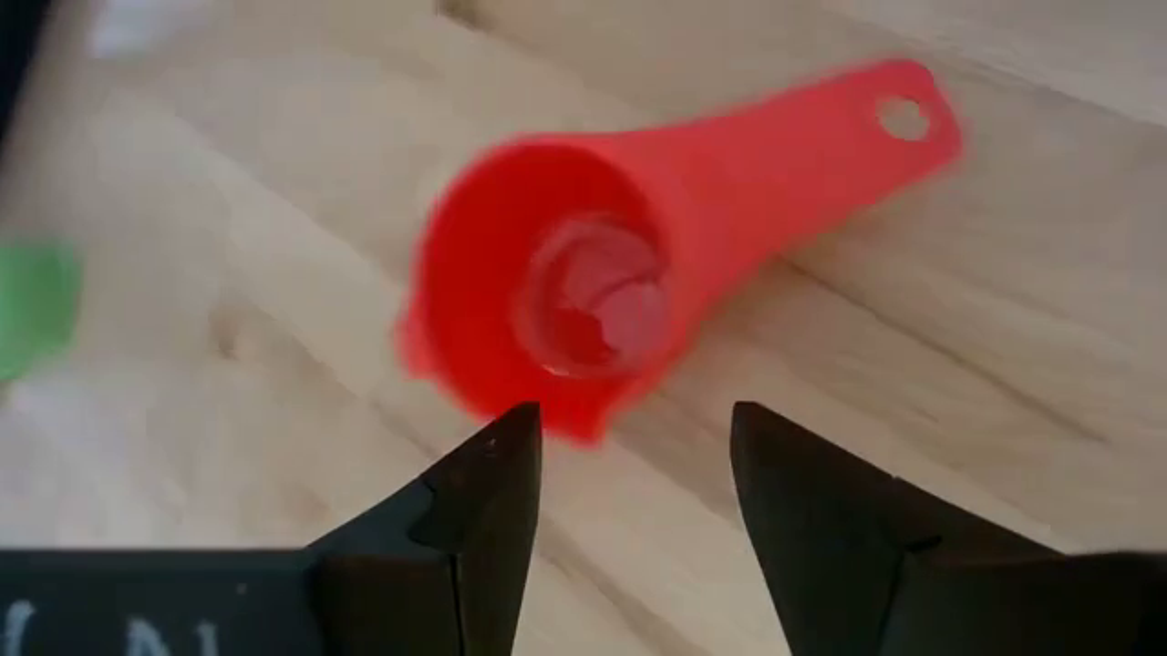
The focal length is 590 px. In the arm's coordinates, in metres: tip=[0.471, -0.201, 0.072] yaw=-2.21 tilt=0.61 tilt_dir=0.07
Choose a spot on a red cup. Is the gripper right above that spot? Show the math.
Red cup: at (597, 230)
Where the gripper would land: (723, 420)
Error right in the picture ≈ -0.032 m
Error up in the picture ≈ 0.057 m
Picture right, in the arm's axes = (cos(yaw), sin(yaw)) = (cos(-2.21), sin(-2.21)) = (-0.597, -0.803)
Picture up, in the arm's axes = (-sin(yaw), cos(yaw)) = (0.803, -0.597)
Move = error right × picture right + error up × picture up = -0.032 × (-0.597, -0.803) + 0.057 × (0.803, -0.597) = (0.065, -0.008) m
Target = tip + move = (0.471, -0.201) + (0.065, -0.008) = (0.536, -0.209) m
Length of the move = √(0.065² + (-0.008)²) = 0.065 m
Lined up (within 0.02 m)? 0.065 ≥ 0.02, so no
